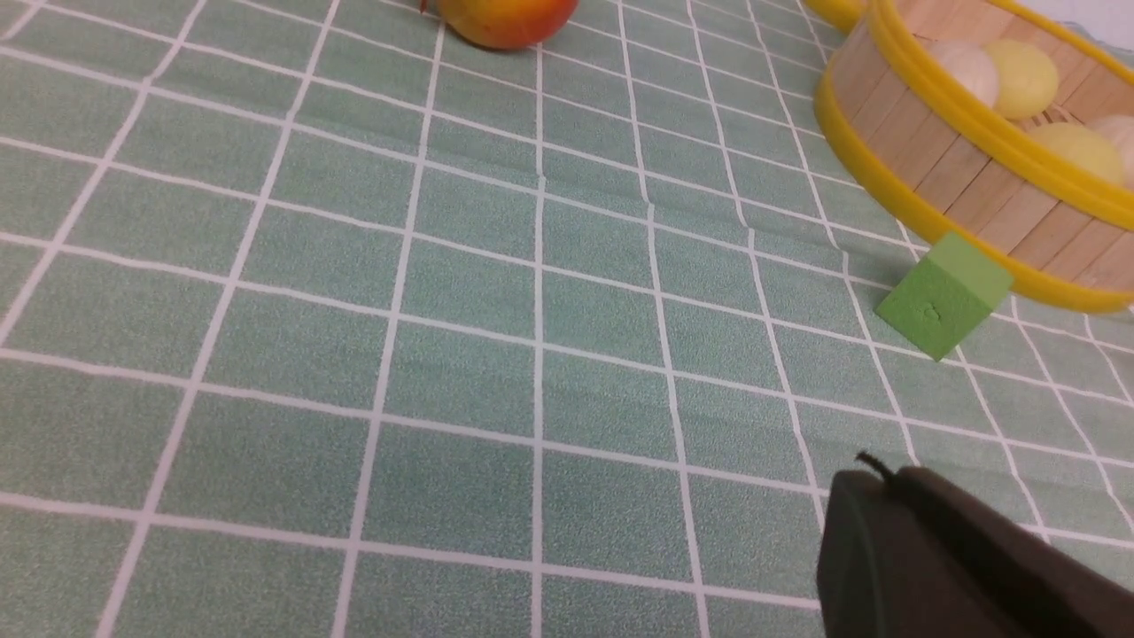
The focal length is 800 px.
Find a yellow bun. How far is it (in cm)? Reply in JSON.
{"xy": [1029, 73], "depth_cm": 45.8}
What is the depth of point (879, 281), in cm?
35.8
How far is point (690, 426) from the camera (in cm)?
26.3
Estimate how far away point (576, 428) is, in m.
0.247
